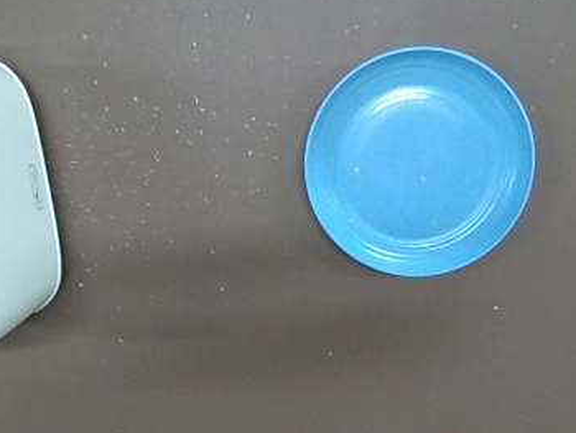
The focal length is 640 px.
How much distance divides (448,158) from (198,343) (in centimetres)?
28.5

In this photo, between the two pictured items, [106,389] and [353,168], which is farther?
[106,389]

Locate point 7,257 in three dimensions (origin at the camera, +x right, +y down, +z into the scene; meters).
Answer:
(-0.205, 0.030, 0.463)

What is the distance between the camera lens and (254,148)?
56.9 cm

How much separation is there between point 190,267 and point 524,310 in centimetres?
31.4

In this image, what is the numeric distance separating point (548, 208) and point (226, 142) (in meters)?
0.30

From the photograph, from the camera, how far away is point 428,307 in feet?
1.95

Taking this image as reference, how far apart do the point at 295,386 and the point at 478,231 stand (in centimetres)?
22.4

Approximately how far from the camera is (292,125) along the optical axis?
0.57 m

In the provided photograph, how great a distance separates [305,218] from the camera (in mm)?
580

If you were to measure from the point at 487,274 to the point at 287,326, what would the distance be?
193 mm

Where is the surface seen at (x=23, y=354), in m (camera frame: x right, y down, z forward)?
(-0.250, 0.131, 0.601)

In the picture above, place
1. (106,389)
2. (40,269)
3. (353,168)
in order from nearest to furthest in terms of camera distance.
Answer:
(40,269) → (353,168) → (106,389)

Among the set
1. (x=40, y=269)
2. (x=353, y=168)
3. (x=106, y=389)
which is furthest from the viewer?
(x=106, y=389)

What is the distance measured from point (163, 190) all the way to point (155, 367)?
0.17 meters

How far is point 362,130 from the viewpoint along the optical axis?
559mm

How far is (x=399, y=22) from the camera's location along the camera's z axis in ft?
1.81

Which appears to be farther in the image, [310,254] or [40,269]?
[310,254]

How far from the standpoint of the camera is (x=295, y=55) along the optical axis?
555 mm

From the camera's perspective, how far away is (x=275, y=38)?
0.55 m

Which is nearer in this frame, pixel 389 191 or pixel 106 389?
pixel 389 191

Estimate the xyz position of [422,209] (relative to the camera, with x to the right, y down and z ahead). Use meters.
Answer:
(0.120, -0.006, 0.572)

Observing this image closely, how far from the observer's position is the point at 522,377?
60.8 cm
